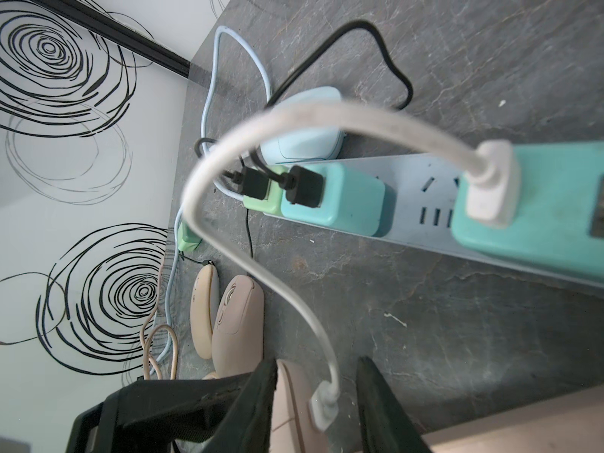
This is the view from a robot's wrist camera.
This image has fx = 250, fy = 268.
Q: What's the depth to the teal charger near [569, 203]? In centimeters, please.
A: The teal charger near [569, 203] appears at a camera distance of 5.0 cm.
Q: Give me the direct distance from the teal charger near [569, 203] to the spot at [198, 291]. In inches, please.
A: The distance of the teal charger near [569, 203] from the spot at [198, 291] is about 13.9 in.
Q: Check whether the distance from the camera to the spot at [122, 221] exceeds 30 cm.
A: yes
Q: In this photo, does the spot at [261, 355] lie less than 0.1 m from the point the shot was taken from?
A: no
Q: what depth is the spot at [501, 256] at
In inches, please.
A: From the viewpoint of this photo, the spot at [501, 256] is 2.4 in away.
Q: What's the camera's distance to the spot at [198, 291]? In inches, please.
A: From where the picture was taken, the spot at [198, 291] is about 13.3 in away.
